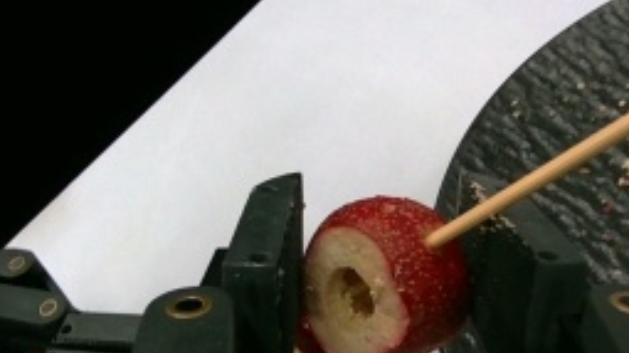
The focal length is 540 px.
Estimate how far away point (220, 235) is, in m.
0.289
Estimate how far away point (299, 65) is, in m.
0.359
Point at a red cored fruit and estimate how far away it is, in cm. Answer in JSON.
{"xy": [386, 285], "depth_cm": 8.4}
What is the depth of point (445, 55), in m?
0.280
